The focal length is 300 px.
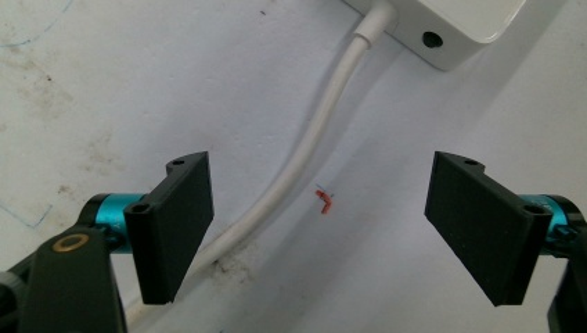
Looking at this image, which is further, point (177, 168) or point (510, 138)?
point (510, 138)

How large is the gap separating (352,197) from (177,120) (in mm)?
89

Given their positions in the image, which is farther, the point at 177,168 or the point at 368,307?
the point at 368,307

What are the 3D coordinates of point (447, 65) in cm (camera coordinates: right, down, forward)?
(7.0, -4.6, 13.5)

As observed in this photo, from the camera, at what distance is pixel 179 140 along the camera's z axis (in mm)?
140

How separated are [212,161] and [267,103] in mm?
37

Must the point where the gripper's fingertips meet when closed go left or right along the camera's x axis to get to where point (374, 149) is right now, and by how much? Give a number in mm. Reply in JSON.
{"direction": "right", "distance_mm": 28}

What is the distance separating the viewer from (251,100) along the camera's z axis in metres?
0.141

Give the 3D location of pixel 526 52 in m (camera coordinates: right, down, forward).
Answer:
(0.113, -0.055, 0.144)

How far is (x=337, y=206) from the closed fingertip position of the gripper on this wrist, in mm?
31

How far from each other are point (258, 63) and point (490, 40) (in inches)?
3.79

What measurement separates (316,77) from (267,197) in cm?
6.1

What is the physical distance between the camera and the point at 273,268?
0.455 ft

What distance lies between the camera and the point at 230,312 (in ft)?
0.452

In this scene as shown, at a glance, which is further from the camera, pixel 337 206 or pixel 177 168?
pixel 337 206

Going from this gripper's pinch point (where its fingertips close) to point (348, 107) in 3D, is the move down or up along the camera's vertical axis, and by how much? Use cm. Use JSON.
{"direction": "up", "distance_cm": 3.5}

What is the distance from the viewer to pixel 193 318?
13.7cm

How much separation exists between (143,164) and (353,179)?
0.098 metres

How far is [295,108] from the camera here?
14.1 cm

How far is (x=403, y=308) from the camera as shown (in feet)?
0.457

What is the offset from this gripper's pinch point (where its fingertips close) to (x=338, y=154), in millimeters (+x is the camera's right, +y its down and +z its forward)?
(11, -13, 27)

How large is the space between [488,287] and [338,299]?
0.075 meters

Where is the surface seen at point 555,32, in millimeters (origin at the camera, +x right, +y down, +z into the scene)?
(127, -65, 145)

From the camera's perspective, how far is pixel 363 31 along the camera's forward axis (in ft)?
0.413

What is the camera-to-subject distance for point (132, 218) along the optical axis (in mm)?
68
